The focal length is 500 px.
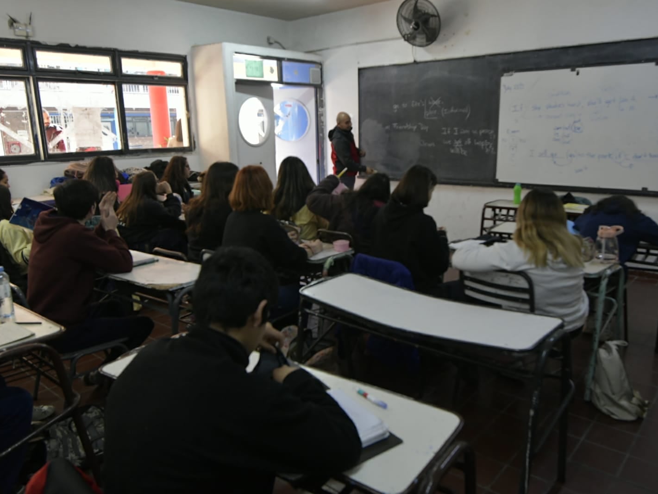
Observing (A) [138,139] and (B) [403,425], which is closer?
(B) [403,425]

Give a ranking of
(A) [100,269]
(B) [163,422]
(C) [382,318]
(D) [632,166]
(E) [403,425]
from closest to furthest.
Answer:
(B) [163,422], (E) [403,425], (C) [382,318], (A) [100,269], (D) [632,166]

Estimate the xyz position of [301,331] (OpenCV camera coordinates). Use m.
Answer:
(-0.12, 0.38, 2.25)

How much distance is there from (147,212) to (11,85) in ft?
8.15

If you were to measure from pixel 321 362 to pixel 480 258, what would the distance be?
33.1 inches

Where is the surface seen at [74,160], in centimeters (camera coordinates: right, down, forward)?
(-267, -91, 537)

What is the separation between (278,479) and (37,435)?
0.91 m

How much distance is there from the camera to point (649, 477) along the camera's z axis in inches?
77.5

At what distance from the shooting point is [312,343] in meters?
2.64

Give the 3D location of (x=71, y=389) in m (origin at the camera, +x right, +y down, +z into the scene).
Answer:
(-0.91, 0.51, 1.81)

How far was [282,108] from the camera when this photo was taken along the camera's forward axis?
7.36 metres

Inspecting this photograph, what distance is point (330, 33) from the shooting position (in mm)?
6905

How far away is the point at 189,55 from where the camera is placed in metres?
6.24

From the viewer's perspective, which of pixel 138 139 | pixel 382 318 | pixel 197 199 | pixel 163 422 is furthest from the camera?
pixel 138 139

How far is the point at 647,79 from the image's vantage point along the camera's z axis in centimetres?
438

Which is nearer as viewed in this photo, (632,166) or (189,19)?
(632,166)

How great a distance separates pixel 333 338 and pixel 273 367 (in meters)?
1.70

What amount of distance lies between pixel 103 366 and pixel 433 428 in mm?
1024

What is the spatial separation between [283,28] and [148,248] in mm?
4865

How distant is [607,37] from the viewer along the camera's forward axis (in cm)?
459

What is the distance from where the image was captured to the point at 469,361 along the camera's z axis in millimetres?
1745

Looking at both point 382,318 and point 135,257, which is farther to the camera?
point 135,257

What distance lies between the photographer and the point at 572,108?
4.86 metres
